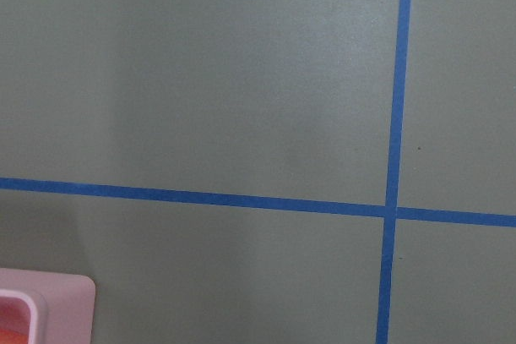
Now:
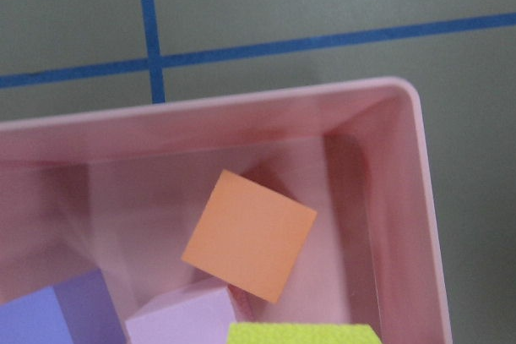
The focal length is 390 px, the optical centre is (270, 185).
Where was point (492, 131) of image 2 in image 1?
[214, 310]
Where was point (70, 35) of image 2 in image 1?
out of view
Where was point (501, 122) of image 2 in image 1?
[223, 303]
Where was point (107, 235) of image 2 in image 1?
out of view
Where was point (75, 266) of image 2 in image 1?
out of view
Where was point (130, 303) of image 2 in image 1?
out of view
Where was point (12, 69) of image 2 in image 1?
out of view
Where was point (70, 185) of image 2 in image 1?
out of view
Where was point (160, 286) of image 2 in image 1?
out of view
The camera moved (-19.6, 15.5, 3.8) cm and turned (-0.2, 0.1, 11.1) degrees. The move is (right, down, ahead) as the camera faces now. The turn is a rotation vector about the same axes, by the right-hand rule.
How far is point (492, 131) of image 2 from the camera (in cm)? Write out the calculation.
In image 1: (214, 310)
Lens distortion: small
Without the rotation = (214, 310) rotated by (0.2, -0.1, -11.1) degrees = (238, 317)
Parallax in x = 238 - 492 = -254 px
Pixels from centre = 238 - 270 = -32 px
Depth = (focal length * move right - pixels from centre * move ahead) / parallax = (390 * (-19.6) - (-32) * 3.8) / (-254) = (-7644 - (-121.6)) / (-254) = -7522.4 / (-254) = 29.6 cm
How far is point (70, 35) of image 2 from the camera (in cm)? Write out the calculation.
In image 1: out of view, so can't triangulate
Depth ~ 30.1 cm
